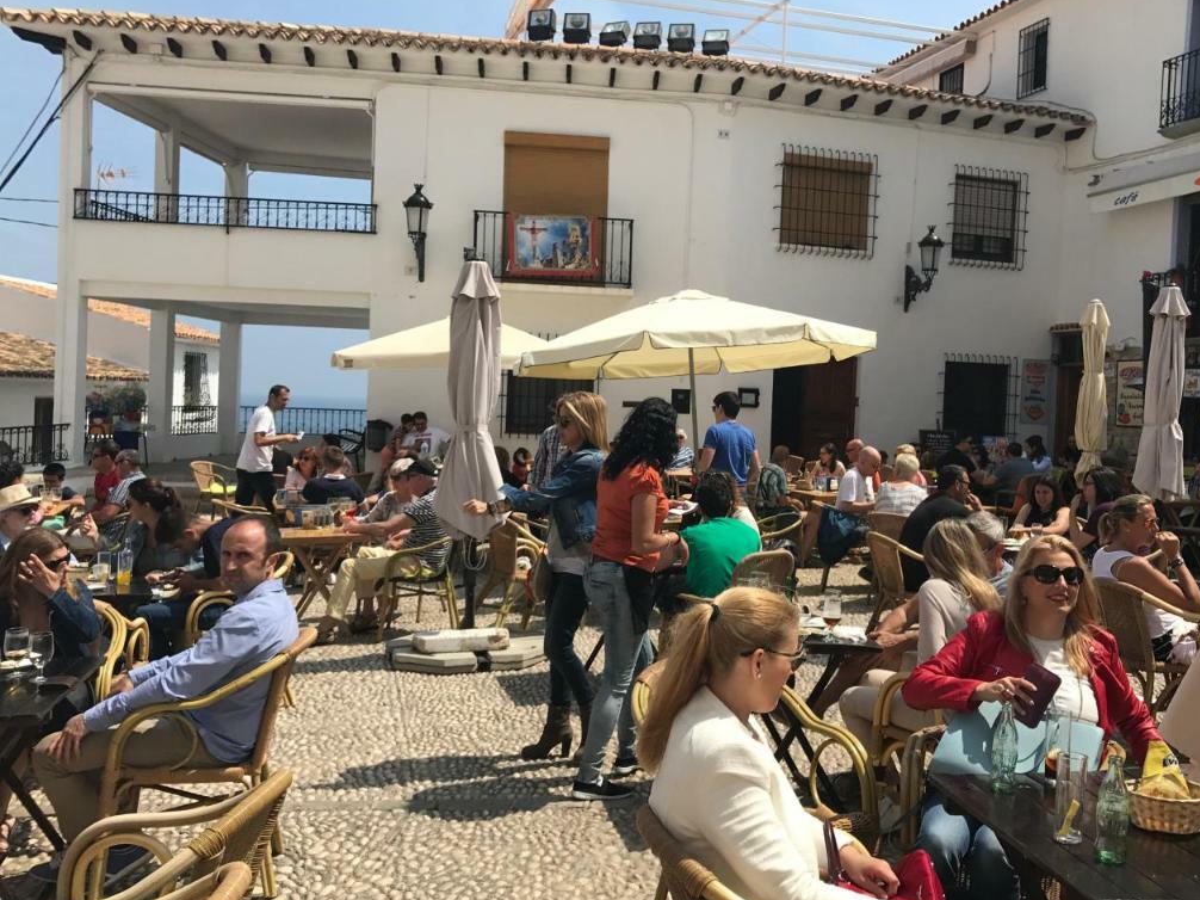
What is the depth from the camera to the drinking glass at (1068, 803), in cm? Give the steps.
Edges: (1072, 753), (1066, 844)
Real span across the line of sight ~ 23.1 cm
Apparent span = sqrt((1072 - 1066)**2 + (844 - 753)**2) = 91 px
Focal length ~ 1080 px
Depth = focal length * real span / apparent span = 1080 * 23.1 / 91 = 274.2 cm
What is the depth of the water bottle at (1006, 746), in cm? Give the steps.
Edges: (1004, 703), (1004, 790)
Real span across the line of sight ~ 24.0 cm
Apparent span = 790 - 703 = 87 px
Depth = focal length * real span / apparent span = 1080 * 24.0 / 87 = 297.9 cm
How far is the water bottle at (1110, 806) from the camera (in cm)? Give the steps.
Edges: (1115, 746), (1110, 866)
Real span across the line of sight ~ 28.9 cm
Apparent span = sqrt((1115 - 1110)**2 + (866 - 746)**2) = 120 px
Depth = focal length * real span / apparent span = 1080 * 28.9 / 120 = 260.1 cm
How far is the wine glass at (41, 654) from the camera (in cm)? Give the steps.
Edges: (42, 632), (42, 682)
Real span across the line of sight ~ 17.9 cm
Apparent span = 682 - 632 = 50 px
Depth = focal length * real span / apparent span = 1080 * 17.9 / 50 = 386.6 cm
